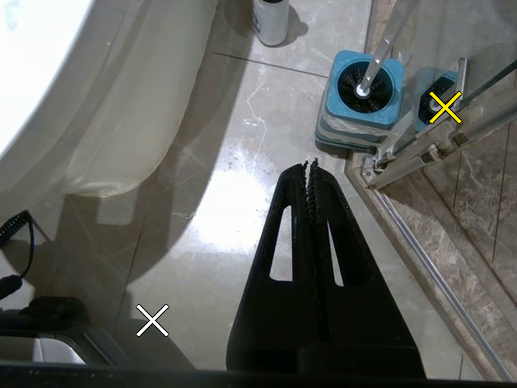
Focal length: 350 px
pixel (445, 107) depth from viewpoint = 34cm
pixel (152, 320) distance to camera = 58cm
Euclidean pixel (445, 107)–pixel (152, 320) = 52cm
